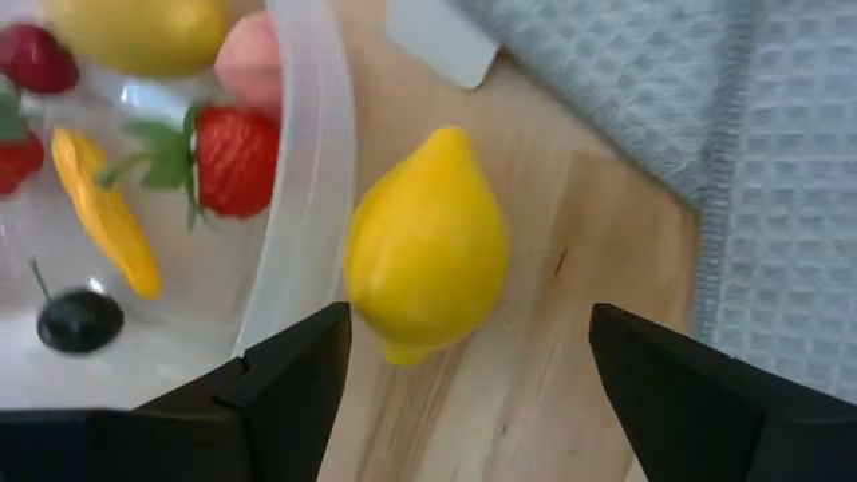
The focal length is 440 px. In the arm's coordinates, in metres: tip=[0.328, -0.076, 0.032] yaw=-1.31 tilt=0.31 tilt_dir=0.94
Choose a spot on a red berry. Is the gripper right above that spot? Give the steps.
Red berry: at (236, 133)
Going straight down, the gripper lands at: (472, 318)
Offset right in the image: about -0.063 m
Offset up in the image: about 0.048 m
Image right, in the arm's axes = (cos(yaw), sin(yaw)) = (cos(-1.31), sin(-1.31)) = (0.258, -0.966)
Image up, in the arm's axes = (-sin(yaw), cos(yaw)) = (0.966, 0.258)
Move = offset right * image right + offset up * image up = -0.063 * (0.258, -0.966) + 0.048 * (0.966, 0.258) = (0.030, 0.073) m
Target = tip + move = (0.328, -0.076) + (0.030, 0.073) = (0.358, -0.003) m
Distance to move = sqrt(0.030^2 + 0.073^2) = 0.079 m
Lined up (within 0.02 m)? 0.079 >= 0.02, so no
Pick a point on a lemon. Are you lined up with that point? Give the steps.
Lemon: at (426, 255)
Going straight down, the gripper lands at: (472, 318)
Offset right in the image: about -0.010 m
Offset up in the image: about 0.017 m
Image right, in the arm's axes = (cos(yaw), sin(yaw)) = (cos(-1.31), sin(-1.31)) = (0.258, -0.966)
Image up, in the arm's axes = (-sin(yaw), cos(yaw)) = (0.966, 0.258)
Move = offset right * image right + offset up * image up = -0.010 * (0.258, -0.966) + 0.017 * (0.966, 0.258) = (0.014, 0.014) m
Target = tip + move = (0.328, -0.076) + (0.014, 0.014) = (0.342, -0.062) m
Distance to move = sqrt(0.014^2 + 0.014^2) = 0.01980 m
Lined up (within 0.02 m)? 0.01980 < 0.02, so yes
